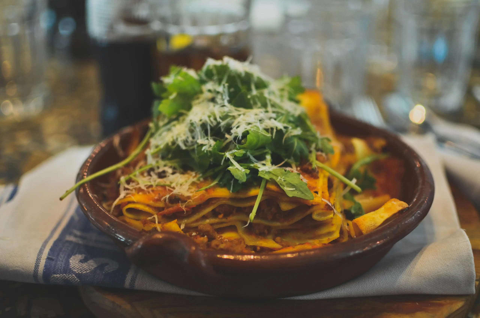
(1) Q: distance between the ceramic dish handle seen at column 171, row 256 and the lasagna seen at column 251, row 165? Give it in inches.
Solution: The vector from the ceramic dish handle seen at column 171, row 256 to the lasagna seen at column 251, row 165 has a length of 2.6 inches.
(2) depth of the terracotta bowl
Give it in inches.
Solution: The distance between the lens and the terracotta bowl is 11.6 inches.
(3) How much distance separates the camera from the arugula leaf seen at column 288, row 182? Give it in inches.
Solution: The distance from the camera to the arugula leaf seen at column 288, row 182 comes out to 12.9 inches.
